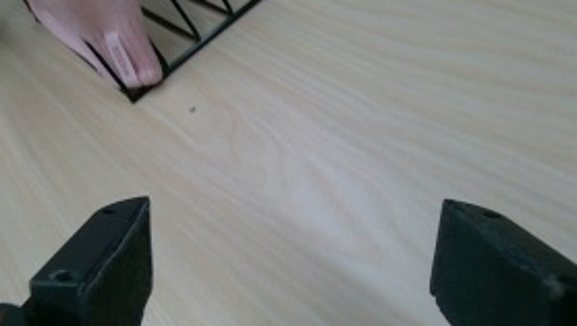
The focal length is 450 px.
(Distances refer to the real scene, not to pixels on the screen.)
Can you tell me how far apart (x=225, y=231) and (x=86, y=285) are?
0.525 feet

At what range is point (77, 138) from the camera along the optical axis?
0.293 metres

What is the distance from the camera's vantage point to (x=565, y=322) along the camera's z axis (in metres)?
0.068

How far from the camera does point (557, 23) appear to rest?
25.5cm

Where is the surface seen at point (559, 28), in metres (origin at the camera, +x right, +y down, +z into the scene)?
(0.141, -0.070, 0.254)

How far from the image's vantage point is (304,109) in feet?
0.854

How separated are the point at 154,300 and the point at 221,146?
93mm

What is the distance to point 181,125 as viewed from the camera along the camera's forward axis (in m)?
0.276

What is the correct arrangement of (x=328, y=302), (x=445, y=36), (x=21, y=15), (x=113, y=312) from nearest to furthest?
(x=113, y=312), (x=328, y=302), (x=445, y=36), (x=21, y=15)

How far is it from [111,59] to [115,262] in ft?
0.792

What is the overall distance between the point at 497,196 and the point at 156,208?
0.167 metres

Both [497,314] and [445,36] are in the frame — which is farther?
[445,36]

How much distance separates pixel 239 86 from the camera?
28.5 centimetres

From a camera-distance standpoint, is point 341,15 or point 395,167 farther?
point 341,15

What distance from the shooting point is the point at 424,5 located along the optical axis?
0.949ft

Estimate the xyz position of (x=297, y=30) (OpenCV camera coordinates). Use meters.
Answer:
(0.005, -0.087, 0.304)

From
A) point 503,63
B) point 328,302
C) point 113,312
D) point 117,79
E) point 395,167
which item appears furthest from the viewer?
point 117,79

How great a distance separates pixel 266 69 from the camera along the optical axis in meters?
0.288

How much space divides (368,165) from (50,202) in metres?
0.189

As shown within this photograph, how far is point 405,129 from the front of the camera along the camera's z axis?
0.772 feet

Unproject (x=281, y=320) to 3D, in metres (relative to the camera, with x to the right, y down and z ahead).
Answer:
(-0.003, 0.068, 0.189)

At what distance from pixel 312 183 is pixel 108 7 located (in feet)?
0.533

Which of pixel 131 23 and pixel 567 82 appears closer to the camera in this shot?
pixel 567 82
